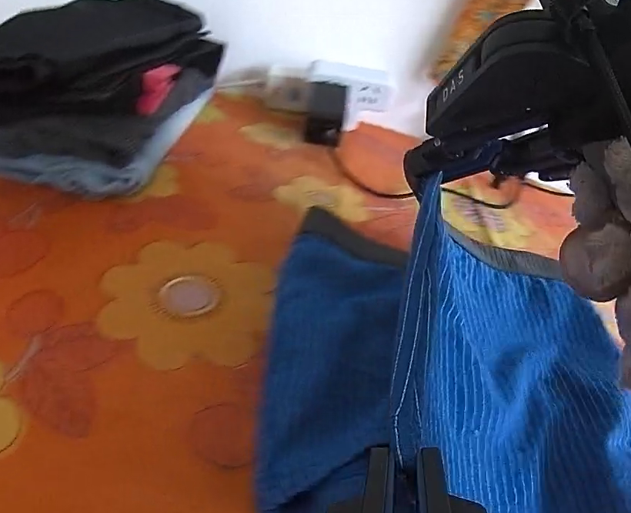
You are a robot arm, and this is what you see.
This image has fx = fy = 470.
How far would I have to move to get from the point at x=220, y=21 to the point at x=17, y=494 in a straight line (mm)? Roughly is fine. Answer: I'd say 530 millimeters.
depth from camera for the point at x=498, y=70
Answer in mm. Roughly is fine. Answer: Estimated at 142 millimeters.
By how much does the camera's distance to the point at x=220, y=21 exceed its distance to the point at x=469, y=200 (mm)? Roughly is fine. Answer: 69 millimeters, approximately.
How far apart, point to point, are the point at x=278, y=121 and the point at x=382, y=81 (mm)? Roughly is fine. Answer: Around 120 millimeters, point to point.
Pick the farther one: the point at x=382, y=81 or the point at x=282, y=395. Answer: The point at x=382, y=81 sits farther back.
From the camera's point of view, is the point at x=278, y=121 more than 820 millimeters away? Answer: no
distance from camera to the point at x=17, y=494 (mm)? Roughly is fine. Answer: Somewhere near 138 millimeters.
